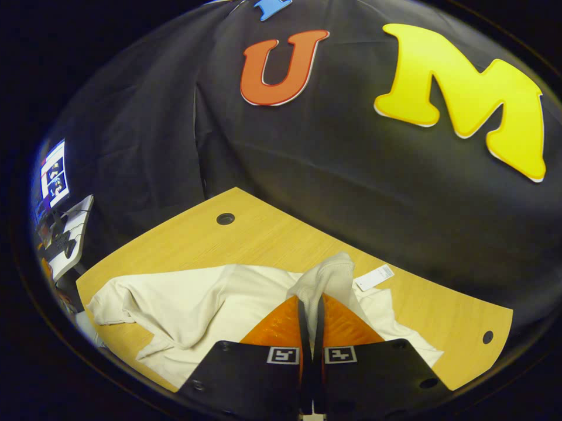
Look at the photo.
Q: Relative to the garment at (x=193, y=304), how far back does the table at (x=264, y=233) sit (inches)? Round it. Say it as you would aloud.
A: eight inches
Q: Relative to the white tag at (x=375, y=277), how far back does pixel (x=185, y=214) sit (inches)? Round it. Say it as you would aloud.
A: ten inches
Q: Relative to pixel (x=396, y=310), how far back does pixel (x=178, y=271) sit (inches)? Round it. Say it as you would aloud.
A: four inches
Q: Relative to pixel (x=171, y=271), how far back does pixel (x=166, y=134) sit (inches)? Round it. Say it as you would aloud.
A: ten inches
Q: Relative to pixel (x=340, y=341), how far back does pixel (x=243, y=182) sit (inches)? Round it. Say it as you would aloud.
A: twenty-four inches
Q: What is the Euclidean distance between the garment at (x=193, y=304) and the table at (x=264, y=233) (inches)? Round it. Say it as you would aloud.
A: eleven inches
Q: I'm wondering how far the white tag at (x=375, y=277) is from pixel (x=396, y=310). Measure in inches. Round it. Say it as you would aloud.
A: four inches
Q: What is the distance between pixel (x=243, y=182) and pixel (x=166, y=134), measured point to point (inches)? Round it. Say it as you would aloud.
A: seventeen inches
